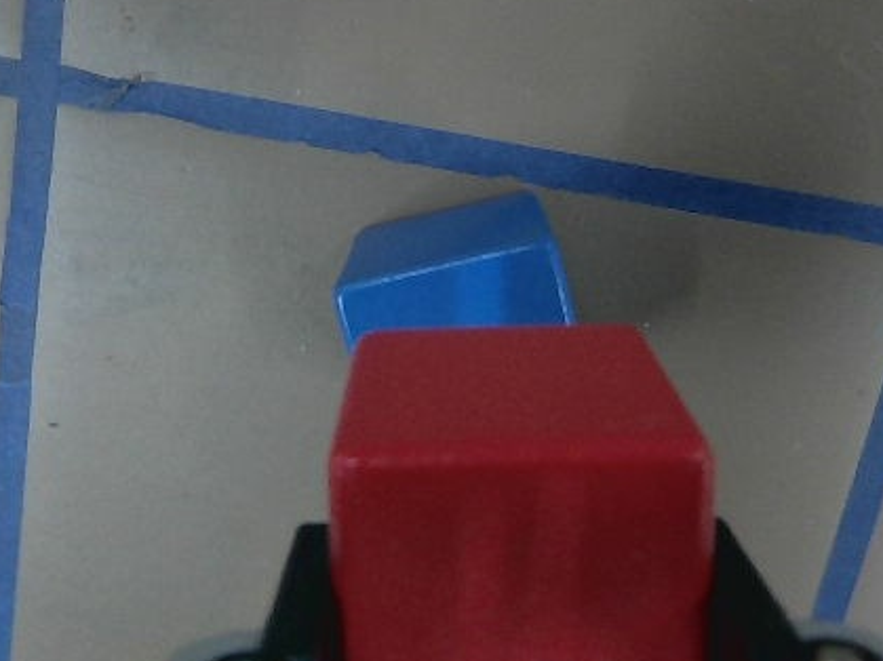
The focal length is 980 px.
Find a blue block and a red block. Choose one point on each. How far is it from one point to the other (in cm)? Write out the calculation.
Blue block: pixel (452, 272), depth: about 20.8 cm
Red block: pixel (517, 506), depth: about 12.6 cm
Difference across the image: about 2.7 cm
Depth difference = 20.8 - 12.6 = 8.2 cm
Distance = sqrt(difference across the image^2 + depth difference^2) = sqrt(2.7^2 + 8.2^2) = 8.6 cm
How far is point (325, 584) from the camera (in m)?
0.14
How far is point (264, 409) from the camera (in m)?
0.27
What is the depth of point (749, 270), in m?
0.26
